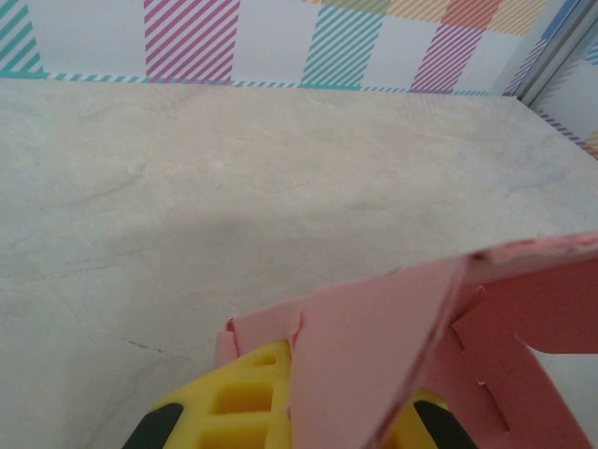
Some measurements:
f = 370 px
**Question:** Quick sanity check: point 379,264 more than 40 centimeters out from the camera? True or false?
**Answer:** false

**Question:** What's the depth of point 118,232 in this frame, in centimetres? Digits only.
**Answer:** 22.3

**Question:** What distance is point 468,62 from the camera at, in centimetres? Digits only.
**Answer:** 52.3

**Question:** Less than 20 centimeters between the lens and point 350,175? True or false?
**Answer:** false

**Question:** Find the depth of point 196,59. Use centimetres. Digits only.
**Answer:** 36.9

